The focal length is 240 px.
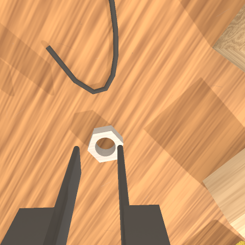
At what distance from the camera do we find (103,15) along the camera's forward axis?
0.575 ft

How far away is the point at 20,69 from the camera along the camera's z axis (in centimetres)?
18.5

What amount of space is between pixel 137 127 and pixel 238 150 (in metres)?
0.09

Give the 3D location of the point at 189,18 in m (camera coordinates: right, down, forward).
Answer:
(0.049, -0.076, 0.179)

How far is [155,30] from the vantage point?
0.18m

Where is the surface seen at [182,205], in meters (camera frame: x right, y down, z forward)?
(0.058, 0.079, 0.233)

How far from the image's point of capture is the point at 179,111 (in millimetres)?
202

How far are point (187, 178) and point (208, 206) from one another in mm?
39

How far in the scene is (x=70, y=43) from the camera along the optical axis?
0.18 metres

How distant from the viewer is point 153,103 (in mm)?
199

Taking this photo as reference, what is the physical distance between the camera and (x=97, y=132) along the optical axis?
19.2 centimetres

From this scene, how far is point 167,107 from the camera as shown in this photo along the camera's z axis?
0.657 feet

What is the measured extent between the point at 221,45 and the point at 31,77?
143 mm

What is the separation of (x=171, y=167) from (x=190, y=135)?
0.03 metres

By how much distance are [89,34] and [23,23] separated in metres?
0.05

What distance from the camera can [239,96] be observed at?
0.20 m

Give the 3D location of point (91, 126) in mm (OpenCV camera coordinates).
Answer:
(-26, 4, 203)
